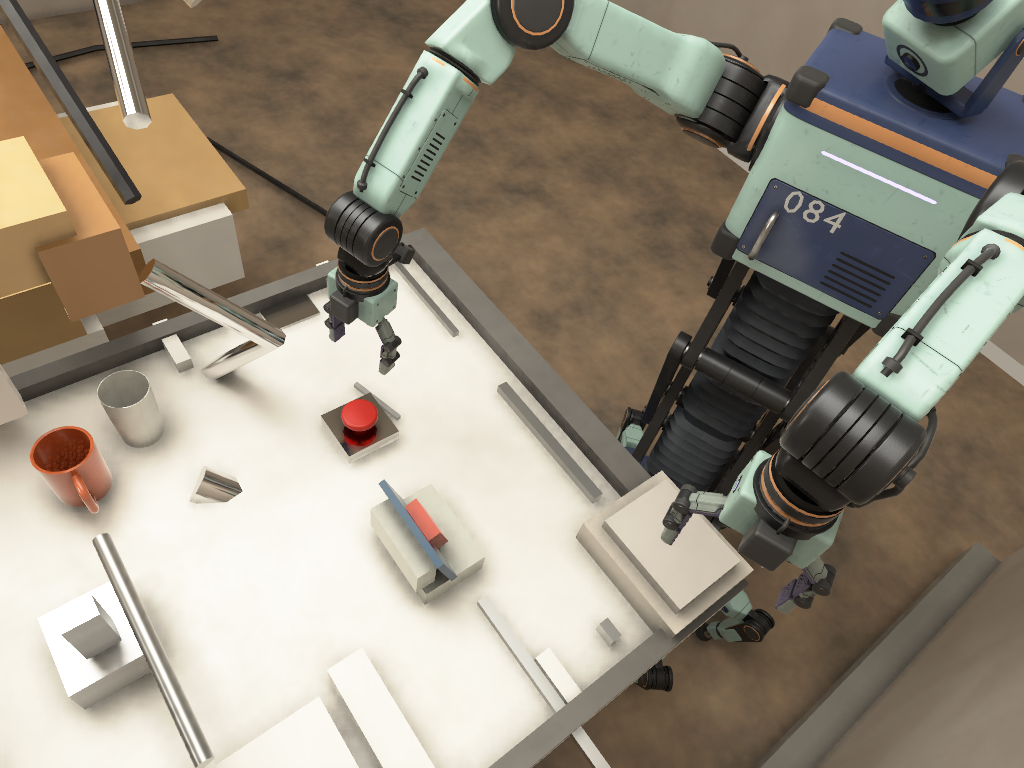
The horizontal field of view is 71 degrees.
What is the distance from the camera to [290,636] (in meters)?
0.959

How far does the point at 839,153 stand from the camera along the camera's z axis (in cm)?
87.4

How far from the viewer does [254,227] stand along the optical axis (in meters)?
2.648

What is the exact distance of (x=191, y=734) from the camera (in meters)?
0.751

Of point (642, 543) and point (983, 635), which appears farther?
point (983, 635)

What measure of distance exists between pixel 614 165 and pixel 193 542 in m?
2.675

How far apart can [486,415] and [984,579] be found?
176.1 centimetres

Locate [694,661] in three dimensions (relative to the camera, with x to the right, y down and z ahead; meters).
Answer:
(0.486, 0.739, 1.914)

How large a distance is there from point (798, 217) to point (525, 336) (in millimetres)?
1607

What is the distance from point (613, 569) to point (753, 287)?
1.636 ft

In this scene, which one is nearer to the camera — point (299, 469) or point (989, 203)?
point (989, 203)

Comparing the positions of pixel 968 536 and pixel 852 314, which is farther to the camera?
pixel 968 536

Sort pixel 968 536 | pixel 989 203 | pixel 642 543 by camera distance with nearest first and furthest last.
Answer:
pixel 989 203 < pixel 642 543 < pixel 968 536

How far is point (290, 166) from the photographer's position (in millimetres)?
2886

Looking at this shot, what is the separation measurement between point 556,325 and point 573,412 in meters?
1.386

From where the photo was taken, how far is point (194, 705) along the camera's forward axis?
89.2cm

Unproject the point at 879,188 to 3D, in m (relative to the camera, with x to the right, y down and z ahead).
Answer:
(0.448, -0.238, 0.876)

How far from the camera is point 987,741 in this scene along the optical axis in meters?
1.091

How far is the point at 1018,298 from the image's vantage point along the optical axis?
524 millimetres

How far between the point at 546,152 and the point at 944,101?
250.5 centimetres

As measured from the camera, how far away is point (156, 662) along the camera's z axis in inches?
31.01

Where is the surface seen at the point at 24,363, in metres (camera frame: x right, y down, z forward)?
(-0.929, -0.039, 1.370)

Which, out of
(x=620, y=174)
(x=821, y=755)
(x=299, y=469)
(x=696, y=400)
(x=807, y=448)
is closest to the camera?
(x=807, y=448)
